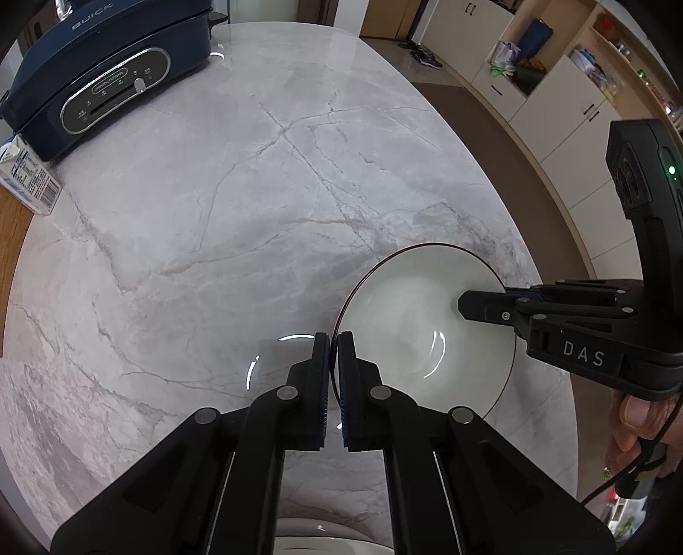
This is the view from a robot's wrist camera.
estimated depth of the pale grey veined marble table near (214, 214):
205 mm
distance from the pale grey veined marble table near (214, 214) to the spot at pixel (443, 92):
2270 mm
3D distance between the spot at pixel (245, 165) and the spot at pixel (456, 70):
2833 mm
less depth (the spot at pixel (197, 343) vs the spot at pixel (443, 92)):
The spot at pixel (197, 343)
